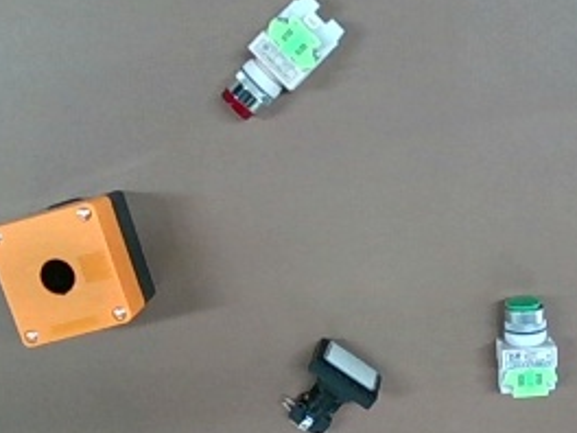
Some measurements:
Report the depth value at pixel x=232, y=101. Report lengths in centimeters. 54.1 cm
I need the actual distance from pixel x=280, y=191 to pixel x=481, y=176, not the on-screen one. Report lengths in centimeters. 13.4 cm
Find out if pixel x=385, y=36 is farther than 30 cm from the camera yes
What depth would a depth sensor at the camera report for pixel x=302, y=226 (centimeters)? 57.5 cm
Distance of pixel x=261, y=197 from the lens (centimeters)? 57.5 cm
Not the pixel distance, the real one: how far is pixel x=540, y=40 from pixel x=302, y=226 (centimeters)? 19.6 cm
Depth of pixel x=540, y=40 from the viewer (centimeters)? 54.0 cm
